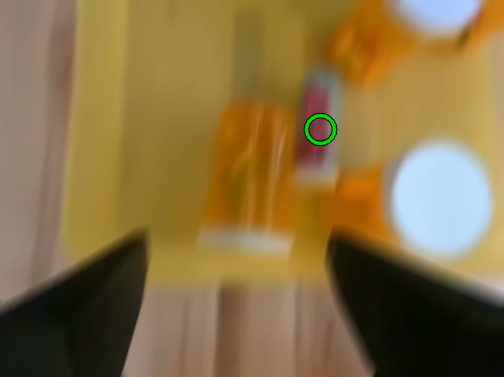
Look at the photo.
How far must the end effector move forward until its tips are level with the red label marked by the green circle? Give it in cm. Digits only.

7.9

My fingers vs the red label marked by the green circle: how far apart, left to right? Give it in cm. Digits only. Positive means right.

4.7

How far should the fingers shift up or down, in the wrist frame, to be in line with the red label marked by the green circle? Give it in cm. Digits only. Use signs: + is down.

-2.3

